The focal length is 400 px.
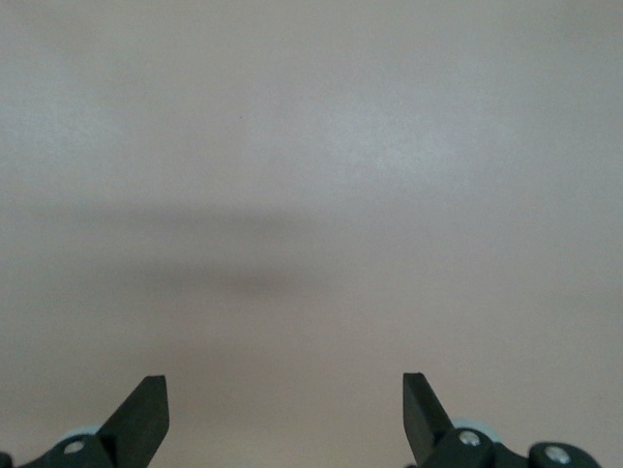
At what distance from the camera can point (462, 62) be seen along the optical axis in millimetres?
556

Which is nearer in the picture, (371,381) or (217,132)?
(217,132)

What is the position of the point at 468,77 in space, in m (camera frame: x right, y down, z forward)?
(0.220, -0.220, 0.559)

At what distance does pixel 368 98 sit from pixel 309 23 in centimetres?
13.2

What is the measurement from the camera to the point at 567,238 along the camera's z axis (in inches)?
23.21

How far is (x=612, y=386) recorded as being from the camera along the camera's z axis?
62.4cm

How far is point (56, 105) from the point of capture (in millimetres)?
580

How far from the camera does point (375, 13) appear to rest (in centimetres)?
54.9

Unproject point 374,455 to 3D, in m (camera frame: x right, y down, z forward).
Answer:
(0.103, 0.363, 0.653)

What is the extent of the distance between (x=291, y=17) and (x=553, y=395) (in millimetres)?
696

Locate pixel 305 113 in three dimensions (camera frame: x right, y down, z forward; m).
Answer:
(-0.008, -0.172, 0.573)

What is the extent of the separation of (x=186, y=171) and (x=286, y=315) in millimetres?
263

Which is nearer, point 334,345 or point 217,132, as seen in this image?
point 217,132

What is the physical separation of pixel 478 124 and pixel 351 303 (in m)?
0.321

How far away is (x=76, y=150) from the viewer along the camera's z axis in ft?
1.934

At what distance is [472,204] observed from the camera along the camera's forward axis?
586mm

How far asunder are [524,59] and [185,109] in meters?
0.483

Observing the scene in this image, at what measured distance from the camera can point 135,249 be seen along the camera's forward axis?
610 mm

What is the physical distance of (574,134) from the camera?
566mm

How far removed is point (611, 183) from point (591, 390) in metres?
0.325
